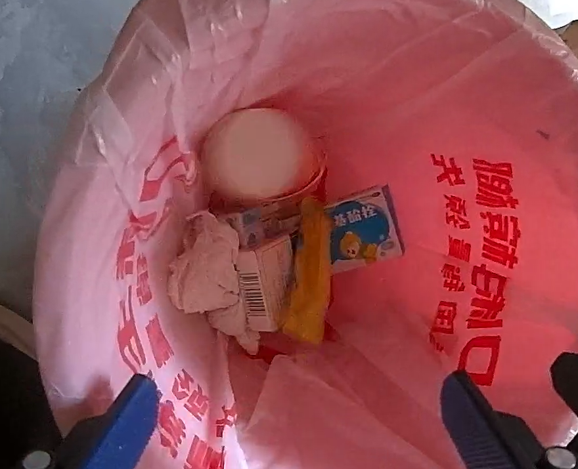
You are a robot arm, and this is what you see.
Query: Find the distance between the spot at x=459, y=404 and the camera. [millimeters] Return JSON.
Result: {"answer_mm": 95}
Query: The spot at x=492, y=161 or the spot at x=190, y=53: which one is farther away from the camera? Return JSON.
Result: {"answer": "spot at x=492, y=161"}
Query: Which object, the spot at x=53, y=285 or the spot at x=389, y=407, has more distance to the camera? Return JSON.
Result: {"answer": "spot at x=389, y=407"}
